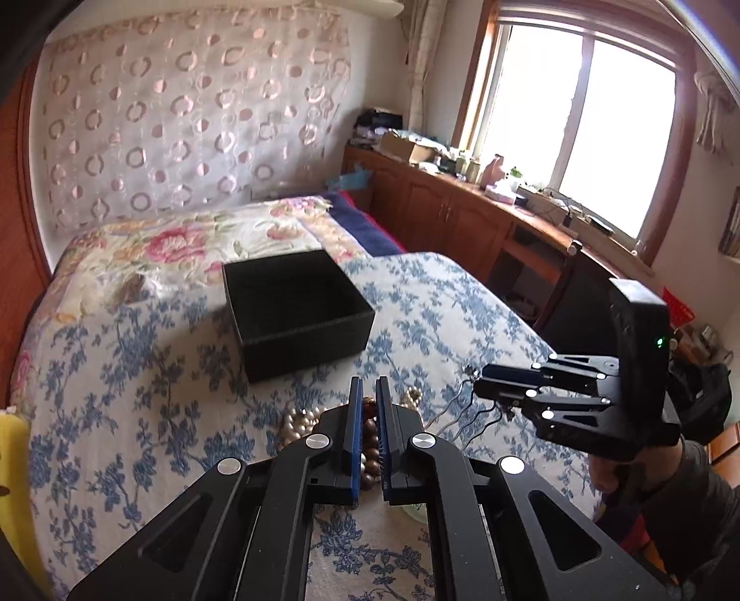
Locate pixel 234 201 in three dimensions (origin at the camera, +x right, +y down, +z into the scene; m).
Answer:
(-1.000, -0.838, 1.814)

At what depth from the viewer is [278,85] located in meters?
1.400

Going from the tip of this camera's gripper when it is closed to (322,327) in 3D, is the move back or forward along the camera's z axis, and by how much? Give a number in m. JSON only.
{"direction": "forward", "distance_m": 0.111}

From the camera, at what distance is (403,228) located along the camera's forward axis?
1.780 meters

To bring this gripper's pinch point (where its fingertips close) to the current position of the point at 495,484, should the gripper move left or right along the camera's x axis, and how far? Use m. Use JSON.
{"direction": "right", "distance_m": 0.033}

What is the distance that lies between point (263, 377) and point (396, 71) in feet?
8.391

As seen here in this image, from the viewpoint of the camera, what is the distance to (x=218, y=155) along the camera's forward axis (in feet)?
4.994

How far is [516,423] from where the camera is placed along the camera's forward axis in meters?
0.263

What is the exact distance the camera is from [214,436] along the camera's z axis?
7.74 inches

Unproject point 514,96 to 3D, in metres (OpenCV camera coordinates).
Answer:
(0.970, -1.461, 1.299)

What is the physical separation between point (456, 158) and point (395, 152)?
41.6 cm

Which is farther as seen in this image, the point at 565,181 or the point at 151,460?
the point at 565,181

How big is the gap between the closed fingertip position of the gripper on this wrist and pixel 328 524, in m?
0.127

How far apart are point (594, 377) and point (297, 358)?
0.866 feet

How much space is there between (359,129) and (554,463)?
2.365 metres

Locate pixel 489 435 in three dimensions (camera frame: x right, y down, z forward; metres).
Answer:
(0.119, 0.120, 0.248)

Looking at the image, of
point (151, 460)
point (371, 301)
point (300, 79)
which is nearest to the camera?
point (151, 460)

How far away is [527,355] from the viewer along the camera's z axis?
13.89 inches

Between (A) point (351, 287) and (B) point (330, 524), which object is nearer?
(B) point (330, 524)

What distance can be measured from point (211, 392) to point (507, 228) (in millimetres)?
1364

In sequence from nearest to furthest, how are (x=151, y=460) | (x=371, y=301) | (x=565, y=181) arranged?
(x=151, y=460) → (x=371, y=301) → (x=565, y=181)

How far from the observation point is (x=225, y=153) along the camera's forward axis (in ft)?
5.073

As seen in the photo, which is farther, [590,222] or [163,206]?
[163,206]

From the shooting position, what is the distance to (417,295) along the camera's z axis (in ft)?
1.337

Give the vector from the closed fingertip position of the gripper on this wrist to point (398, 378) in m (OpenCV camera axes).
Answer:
(0.030, 0.031, 0.156)

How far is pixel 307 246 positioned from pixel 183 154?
131.9 cm

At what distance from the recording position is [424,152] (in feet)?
5.235
